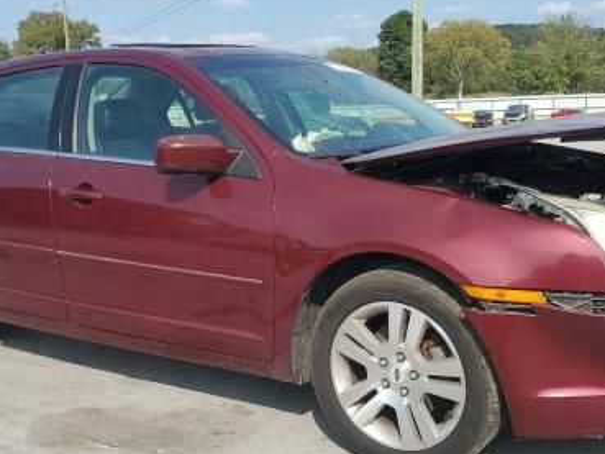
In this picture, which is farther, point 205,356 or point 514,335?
point 205,356

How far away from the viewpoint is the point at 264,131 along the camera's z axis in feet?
12.4

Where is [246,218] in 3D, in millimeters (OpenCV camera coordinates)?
(-228, -33, 3666)

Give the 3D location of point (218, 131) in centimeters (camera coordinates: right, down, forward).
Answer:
(-36, -41, 389)

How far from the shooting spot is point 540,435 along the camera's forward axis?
10.3ft

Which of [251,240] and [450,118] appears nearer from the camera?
[251,240]

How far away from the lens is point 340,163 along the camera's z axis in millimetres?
3646

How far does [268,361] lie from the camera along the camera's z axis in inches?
147

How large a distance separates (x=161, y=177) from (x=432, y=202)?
1.29 m

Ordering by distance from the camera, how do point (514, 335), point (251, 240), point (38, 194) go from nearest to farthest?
point (514, 335) → point (251, 240) → point (38, 194)

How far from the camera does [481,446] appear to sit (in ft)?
10.6

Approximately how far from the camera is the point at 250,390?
4396mm

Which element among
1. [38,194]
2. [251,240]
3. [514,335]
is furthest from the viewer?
[38,194]

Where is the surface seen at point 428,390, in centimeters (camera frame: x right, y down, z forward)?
(47, 61, 328)

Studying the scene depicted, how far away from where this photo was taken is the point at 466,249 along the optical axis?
313 cm

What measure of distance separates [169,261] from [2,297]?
132 centimetres

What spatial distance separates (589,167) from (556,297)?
134cm

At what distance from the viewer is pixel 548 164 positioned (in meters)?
4.13

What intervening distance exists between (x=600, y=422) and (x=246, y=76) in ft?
7.31

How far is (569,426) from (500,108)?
5315cm

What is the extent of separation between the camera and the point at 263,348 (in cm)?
372

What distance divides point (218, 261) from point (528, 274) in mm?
1334

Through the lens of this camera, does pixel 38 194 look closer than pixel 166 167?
No
